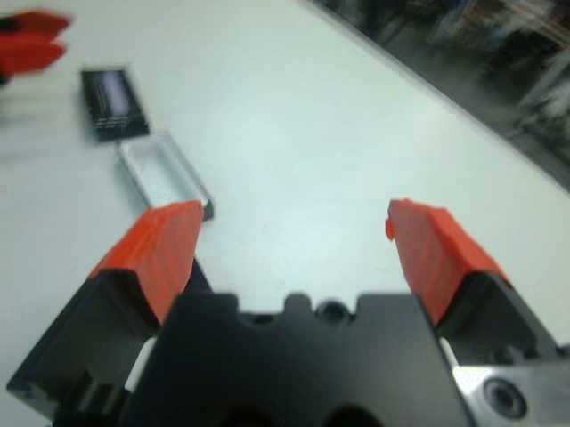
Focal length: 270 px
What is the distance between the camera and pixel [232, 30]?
The depth of pixel [232, 30] is 44.7cm.
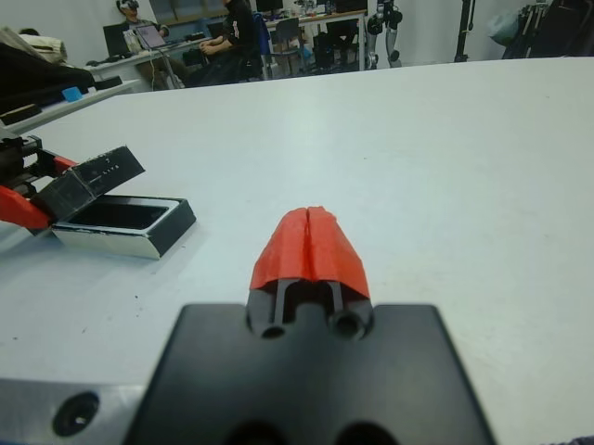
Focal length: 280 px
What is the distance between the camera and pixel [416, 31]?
The depth of pixel [416, 31] is 284.2cm.
